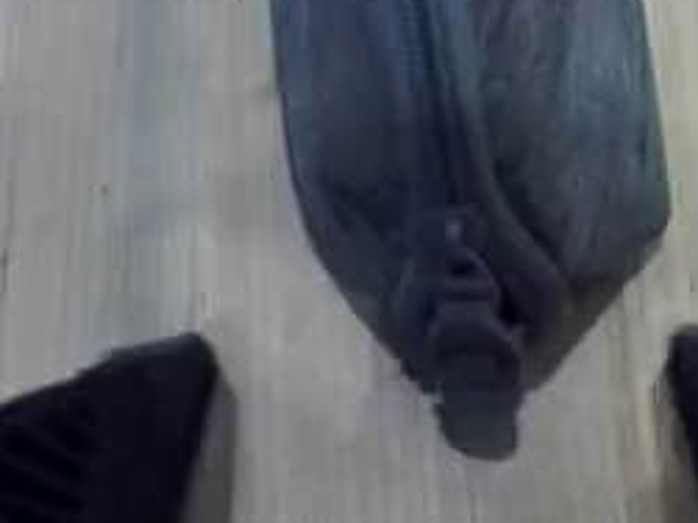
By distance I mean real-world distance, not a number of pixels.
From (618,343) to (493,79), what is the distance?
0.283 feet

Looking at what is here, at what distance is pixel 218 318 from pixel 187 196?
0.032 meters

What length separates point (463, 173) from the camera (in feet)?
0.551

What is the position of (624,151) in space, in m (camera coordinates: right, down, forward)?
(0.055, -0.022, 0.201)

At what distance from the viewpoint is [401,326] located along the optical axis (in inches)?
7.78

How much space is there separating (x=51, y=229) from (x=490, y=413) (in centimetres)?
11.2

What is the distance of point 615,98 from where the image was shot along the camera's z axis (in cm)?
19.7

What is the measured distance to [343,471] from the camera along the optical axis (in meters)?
0.220

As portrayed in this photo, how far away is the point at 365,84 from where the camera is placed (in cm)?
17.2

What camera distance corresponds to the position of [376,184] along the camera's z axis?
179 mm

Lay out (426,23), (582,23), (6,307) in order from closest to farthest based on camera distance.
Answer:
(426,23) < (582,23) < (6,307)

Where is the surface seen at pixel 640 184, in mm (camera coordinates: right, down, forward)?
(62, -16, 211)

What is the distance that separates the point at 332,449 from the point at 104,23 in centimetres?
12.3

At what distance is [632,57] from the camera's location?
0.206 m

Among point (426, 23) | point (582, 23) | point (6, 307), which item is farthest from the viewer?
point (6, 307)

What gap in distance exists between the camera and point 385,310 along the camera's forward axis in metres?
0.204

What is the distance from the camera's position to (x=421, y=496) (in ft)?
0.710

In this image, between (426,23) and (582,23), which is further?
(582,23)

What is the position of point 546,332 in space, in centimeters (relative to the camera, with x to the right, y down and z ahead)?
(3.9, 1.4, 19.5)

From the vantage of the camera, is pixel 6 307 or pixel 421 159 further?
pixel 6 307

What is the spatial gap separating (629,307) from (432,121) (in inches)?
3.45

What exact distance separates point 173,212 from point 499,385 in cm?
9.3

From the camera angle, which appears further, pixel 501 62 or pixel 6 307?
pixel 6 307
